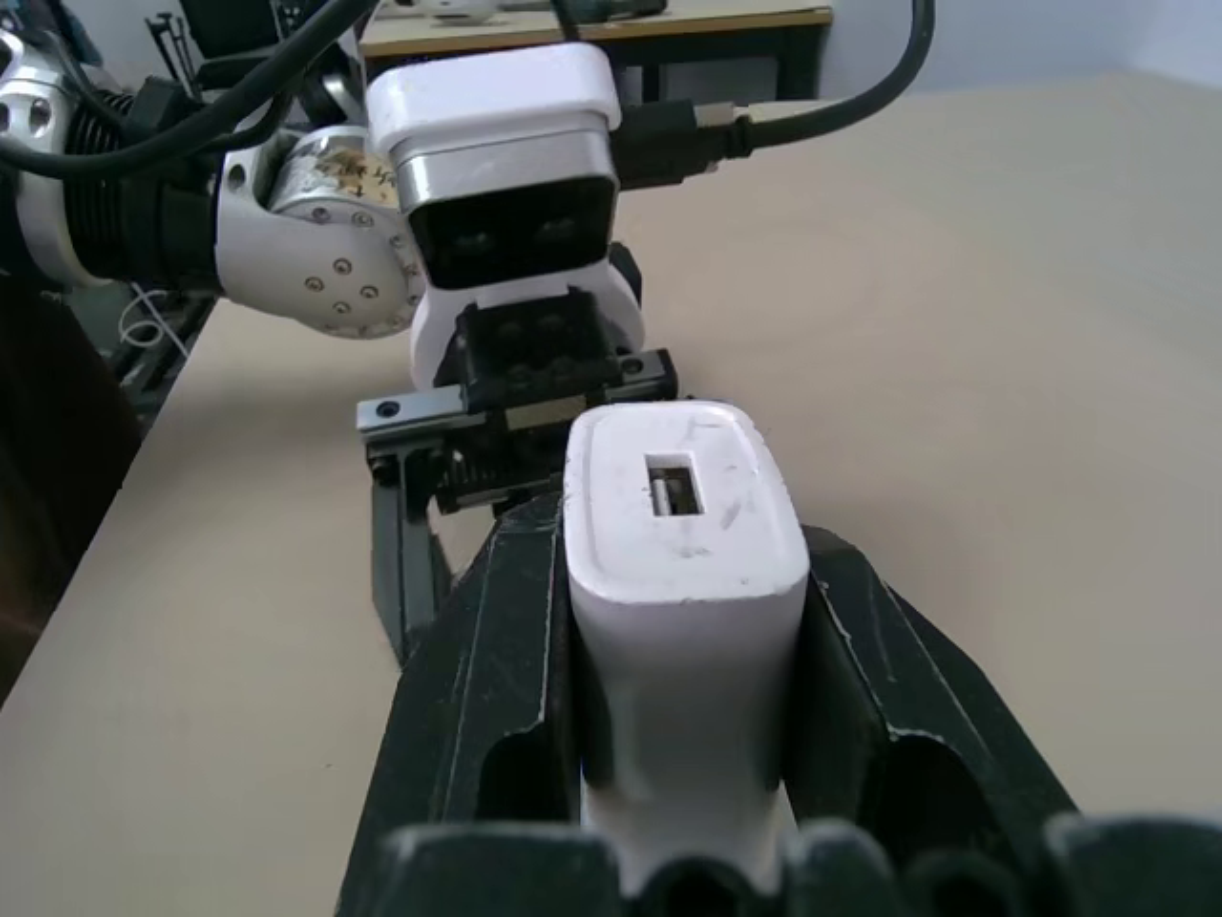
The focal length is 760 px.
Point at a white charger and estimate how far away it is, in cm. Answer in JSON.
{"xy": [684, 549], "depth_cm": 6.8}
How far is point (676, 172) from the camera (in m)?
0.174
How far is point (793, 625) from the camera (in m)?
0.068
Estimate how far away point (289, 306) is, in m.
0.253
